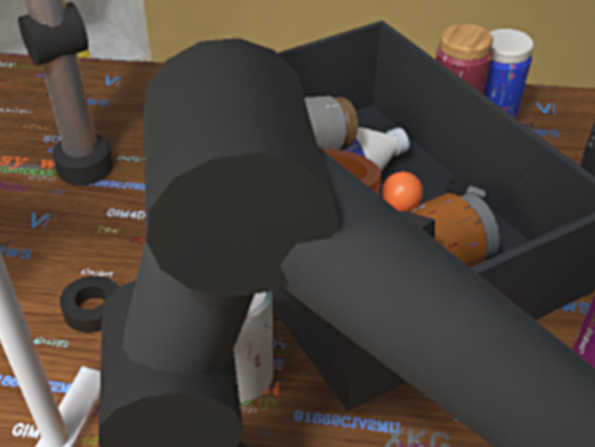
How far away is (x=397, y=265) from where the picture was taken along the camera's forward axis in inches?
14.95

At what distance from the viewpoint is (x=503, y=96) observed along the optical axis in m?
0.967

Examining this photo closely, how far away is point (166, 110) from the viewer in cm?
37.3

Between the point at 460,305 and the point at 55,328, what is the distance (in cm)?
50.3

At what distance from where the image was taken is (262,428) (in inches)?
26.84

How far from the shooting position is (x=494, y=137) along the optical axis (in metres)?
0.857

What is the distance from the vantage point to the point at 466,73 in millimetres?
908

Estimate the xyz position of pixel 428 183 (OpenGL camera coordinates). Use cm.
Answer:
(15.5, 4.7, -93.4)

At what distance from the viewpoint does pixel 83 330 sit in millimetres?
757

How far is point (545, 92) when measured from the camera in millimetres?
1083

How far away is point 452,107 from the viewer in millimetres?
904

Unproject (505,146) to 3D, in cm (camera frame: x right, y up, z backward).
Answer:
(22.1, 8.2, -84.5)

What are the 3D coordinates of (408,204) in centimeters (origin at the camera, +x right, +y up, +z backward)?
(10.8, 1.8, -76.1)

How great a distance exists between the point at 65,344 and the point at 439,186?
0.468m
